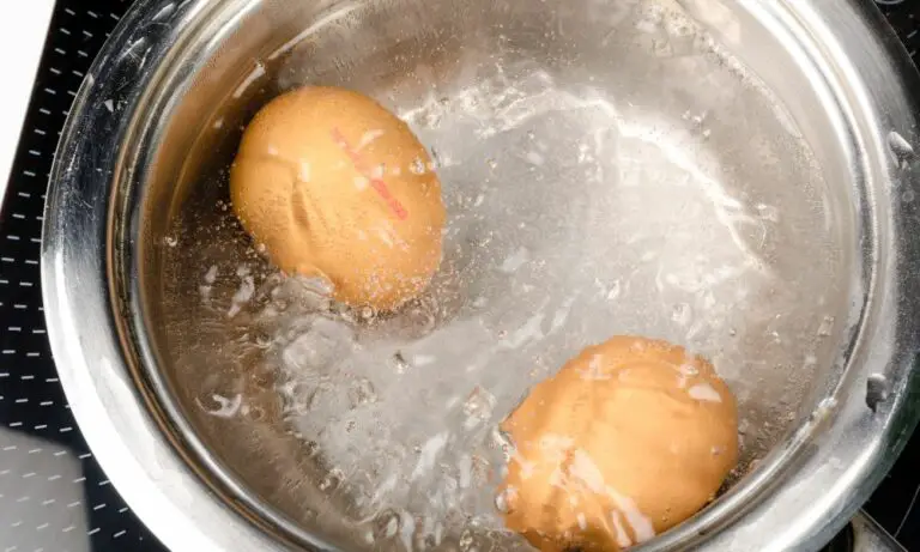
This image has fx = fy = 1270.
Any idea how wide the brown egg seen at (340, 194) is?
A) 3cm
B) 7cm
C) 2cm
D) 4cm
D) 4cm
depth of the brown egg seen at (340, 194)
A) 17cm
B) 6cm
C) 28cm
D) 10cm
C) 28cm
